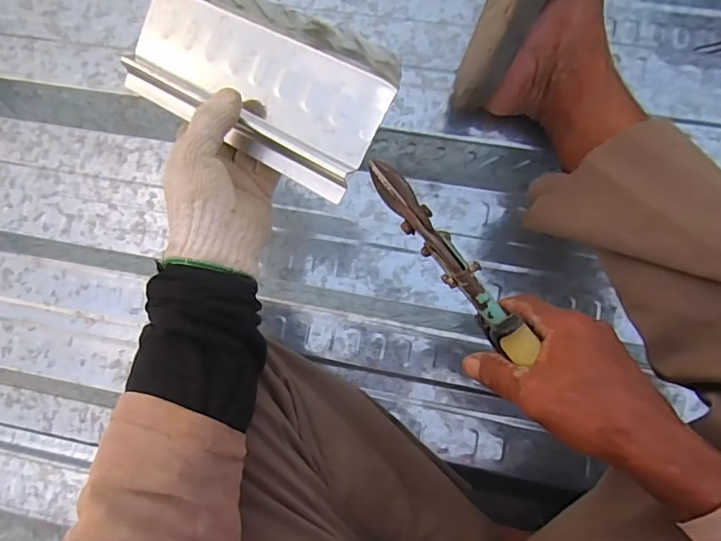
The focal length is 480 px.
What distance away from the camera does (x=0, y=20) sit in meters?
0.518

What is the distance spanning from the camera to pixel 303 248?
551mm

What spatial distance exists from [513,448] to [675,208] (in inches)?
9.76

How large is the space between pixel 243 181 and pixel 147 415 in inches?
8.22

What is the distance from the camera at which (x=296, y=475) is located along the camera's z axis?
365 millimetres

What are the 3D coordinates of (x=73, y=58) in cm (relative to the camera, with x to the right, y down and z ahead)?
(-32.4, -23.8, 51.7)

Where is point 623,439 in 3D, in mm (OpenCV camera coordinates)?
(148, 98, 287)

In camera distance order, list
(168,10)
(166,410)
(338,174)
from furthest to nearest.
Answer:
(168,10)
(338,174)
(166,410)

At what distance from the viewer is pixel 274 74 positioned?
37.7 cm

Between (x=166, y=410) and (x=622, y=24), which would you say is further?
(x=622, y=24)

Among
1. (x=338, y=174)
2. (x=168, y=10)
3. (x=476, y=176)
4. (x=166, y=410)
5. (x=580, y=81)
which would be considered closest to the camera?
(x=166, y=410)

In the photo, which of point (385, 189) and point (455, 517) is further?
point (455, 517)

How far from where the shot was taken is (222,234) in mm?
340

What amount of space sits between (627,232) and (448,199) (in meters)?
0.200

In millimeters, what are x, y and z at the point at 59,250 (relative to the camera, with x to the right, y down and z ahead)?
(-357, -24, 526)

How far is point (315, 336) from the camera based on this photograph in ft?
1.594

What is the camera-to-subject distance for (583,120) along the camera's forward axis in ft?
1.499

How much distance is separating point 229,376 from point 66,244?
0.374m

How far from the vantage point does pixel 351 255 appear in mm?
550

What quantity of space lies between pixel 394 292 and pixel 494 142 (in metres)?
0.184

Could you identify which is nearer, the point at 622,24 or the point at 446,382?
the point at 446,382

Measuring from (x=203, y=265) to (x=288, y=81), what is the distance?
0.517ft

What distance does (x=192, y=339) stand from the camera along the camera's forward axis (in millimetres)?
301
